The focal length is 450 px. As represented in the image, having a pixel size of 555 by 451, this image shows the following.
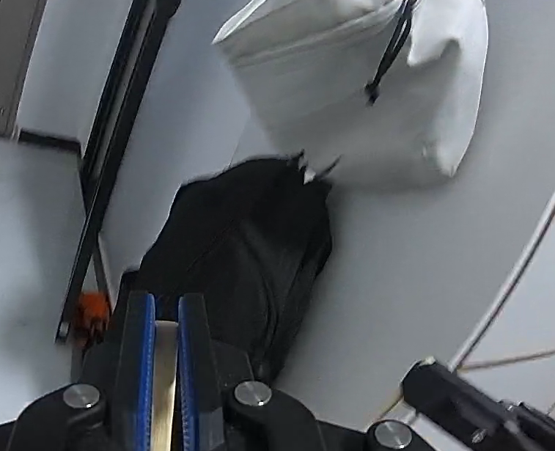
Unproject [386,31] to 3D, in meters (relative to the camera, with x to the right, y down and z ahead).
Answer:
(0.081, -0.129, 0.286)

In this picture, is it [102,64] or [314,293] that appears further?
[102,64]

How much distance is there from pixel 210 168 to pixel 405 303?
540 mm

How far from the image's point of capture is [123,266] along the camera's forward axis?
1.216 meters

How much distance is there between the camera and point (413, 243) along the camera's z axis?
443 mm

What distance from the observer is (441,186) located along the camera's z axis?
42.3cm

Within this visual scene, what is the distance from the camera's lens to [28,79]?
1945mm

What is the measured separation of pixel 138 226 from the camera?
3.831ft

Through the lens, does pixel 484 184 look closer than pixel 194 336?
No

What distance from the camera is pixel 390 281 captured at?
459 millimetres

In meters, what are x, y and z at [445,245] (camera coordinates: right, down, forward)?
(0.162, 0.020, 0.411)

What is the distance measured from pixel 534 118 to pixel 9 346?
1.151 metres

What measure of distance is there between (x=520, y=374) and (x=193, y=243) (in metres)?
0.505

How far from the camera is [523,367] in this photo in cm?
55.9

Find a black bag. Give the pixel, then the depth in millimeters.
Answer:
[237, 254], 464 millimeters

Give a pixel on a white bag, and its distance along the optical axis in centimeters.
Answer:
[368,63], 30.8 centimeters

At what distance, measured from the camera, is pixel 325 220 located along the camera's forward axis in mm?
509

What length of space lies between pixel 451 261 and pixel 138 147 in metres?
1.102

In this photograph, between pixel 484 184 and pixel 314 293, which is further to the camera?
pixel 314 293
